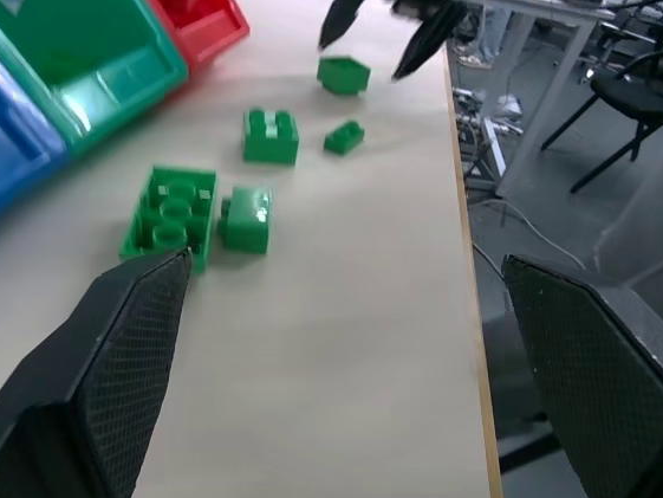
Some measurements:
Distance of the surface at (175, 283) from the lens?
9.1 centimeters.

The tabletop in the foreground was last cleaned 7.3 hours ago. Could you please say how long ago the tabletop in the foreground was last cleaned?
It was last cleaned 7.3 hours ago.

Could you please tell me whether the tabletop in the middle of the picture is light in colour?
Yes, it is.

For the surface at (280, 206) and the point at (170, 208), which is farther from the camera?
The surface at (280, 206).

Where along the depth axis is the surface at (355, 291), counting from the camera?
20.8 centimeters.

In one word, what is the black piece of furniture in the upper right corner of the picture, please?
Chair

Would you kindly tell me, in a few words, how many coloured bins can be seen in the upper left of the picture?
Three bins.

